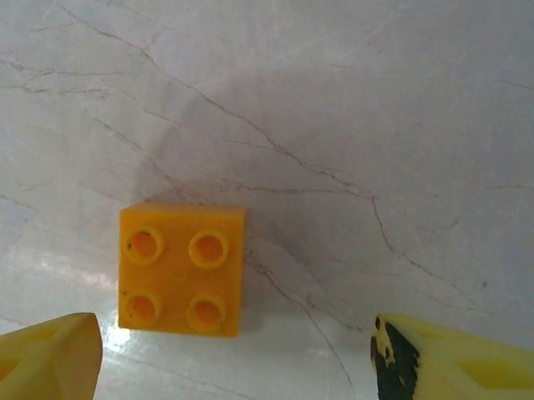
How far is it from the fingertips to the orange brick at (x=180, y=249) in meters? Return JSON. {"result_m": 0.024}
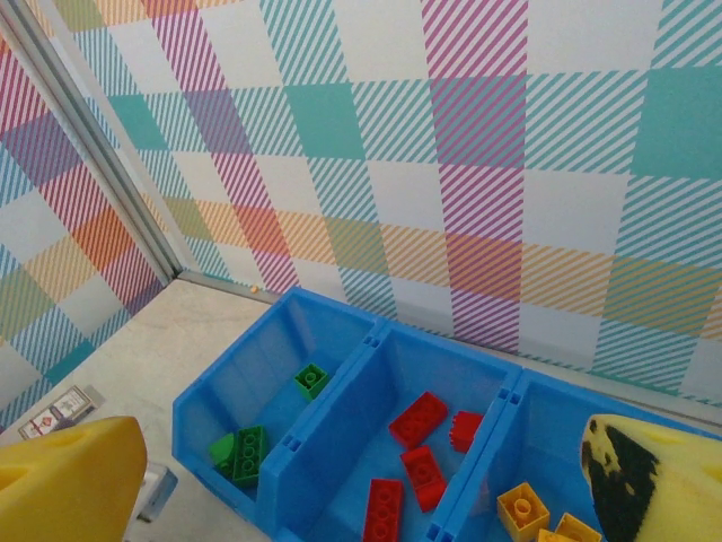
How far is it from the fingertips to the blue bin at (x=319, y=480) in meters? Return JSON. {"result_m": 0.395}
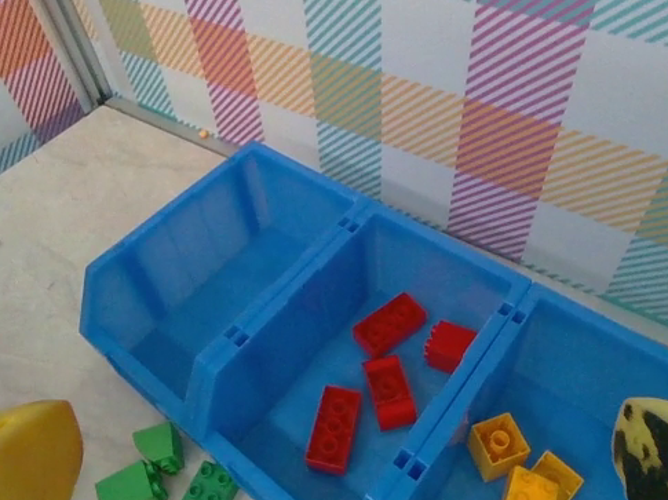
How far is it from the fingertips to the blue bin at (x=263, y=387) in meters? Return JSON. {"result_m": 0.381}
